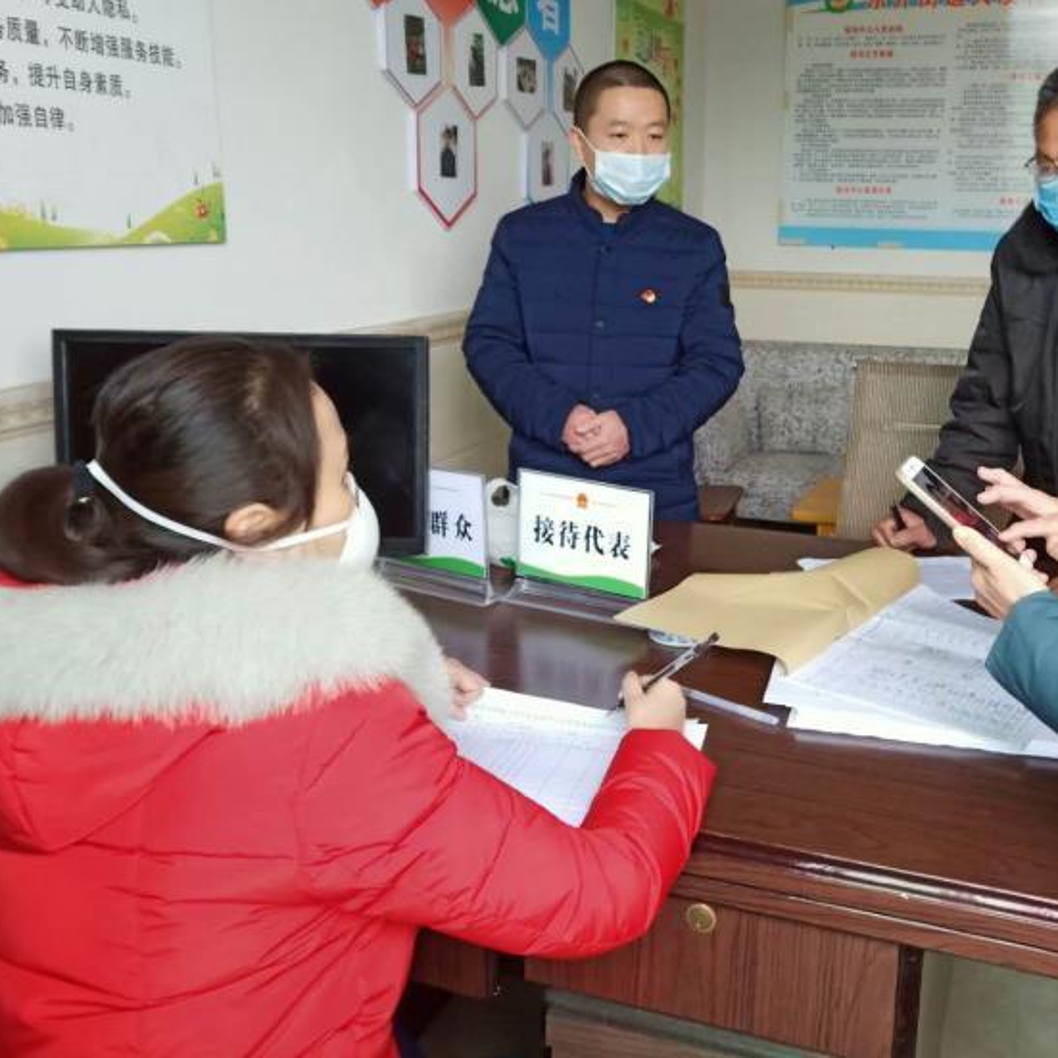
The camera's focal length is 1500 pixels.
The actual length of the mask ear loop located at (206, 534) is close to 0.20 m.
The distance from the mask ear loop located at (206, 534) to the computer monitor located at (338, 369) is 0.50 m.
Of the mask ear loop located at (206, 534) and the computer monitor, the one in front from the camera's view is the mask ear loop.
